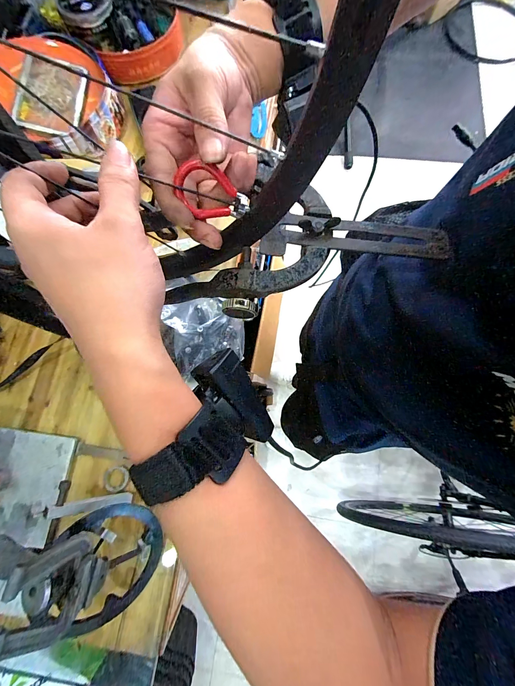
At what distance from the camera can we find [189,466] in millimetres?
145

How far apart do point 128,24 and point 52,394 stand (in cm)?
92.7

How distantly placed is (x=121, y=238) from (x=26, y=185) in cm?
7.6

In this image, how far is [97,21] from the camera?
25.40 inches

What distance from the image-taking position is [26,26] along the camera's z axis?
2.205ft

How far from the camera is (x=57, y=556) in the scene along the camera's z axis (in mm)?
350

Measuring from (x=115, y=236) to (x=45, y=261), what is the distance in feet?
0.117

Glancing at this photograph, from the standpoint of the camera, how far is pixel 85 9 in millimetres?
641

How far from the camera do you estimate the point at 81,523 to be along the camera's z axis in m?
0.426

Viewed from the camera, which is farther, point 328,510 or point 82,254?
point 328,510

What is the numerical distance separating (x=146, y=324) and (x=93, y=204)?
128 millimetres

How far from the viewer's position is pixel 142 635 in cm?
47.1

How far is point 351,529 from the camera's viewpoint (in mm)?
1218

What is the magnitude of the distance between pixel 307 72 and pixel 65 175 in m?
0.220

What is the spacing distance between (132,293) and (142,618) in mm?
622

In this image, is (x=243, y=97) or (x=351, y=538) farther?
(x=351, y=538)

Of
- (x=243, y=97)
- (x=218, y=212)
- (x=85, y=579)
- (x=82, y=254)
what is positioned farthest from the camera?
(x=85, y=579)

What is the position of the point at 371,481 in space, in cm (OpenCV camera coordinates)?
(51.6, 62.8, 126.3)

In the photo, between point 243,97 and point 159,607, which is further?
point 159,607

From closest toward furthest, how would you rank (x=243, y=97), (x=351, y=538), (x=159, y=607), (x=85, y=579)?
1. (x=243, y=97)
2. (x=85, y=579)
3. (x=159, y=607)
4. (x=351, y=538)

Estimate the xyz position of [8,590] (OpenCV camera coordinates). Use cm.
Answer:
(-26.7, 26.6, 29.9)

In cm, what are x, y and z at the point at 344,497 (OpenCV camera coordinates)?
(40.2, 71.6, 129.5)

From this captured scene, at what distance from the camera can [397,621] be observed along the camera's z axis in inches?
5.70
